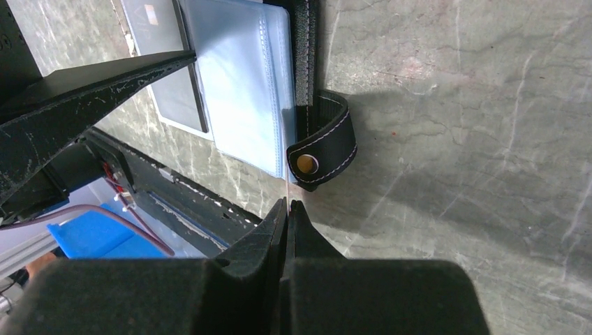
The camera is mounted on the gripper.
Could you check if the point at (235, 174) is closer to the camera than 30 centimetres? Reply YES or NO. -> YES
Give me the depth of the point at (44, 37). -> 37.6 centimetres
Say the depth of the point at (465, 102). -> 10.2 centimetres
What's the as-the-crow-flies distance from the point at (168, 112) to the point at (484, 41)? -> 20.9 centimetres
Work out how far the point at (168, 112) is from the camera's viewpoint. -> 23.0 centimetres
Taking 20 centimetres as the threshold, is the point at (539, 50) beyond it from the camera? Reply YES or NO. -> NO
